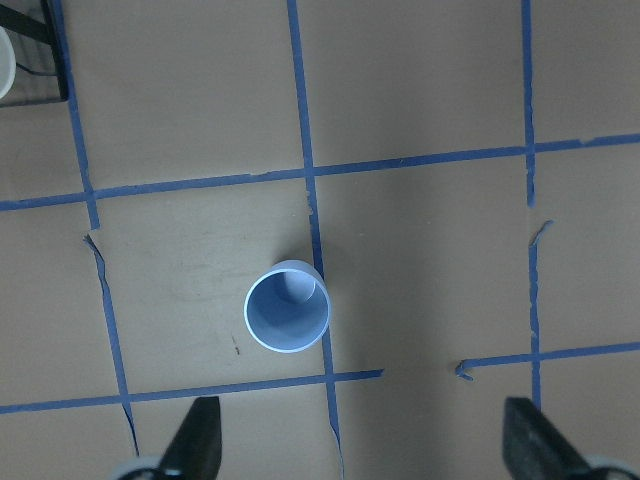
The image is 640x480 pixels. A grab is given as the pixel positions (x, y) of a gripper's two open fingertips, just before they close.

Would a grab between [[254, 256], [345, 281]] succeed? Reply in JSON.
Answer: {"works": false, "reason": "off_balance"}

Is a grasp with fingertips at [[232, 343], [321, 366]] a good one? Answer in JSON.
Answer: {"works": false, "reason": "slips"}

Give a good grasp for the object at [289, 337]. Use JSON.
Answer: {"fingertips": [[242, 295], [334, 313]]}

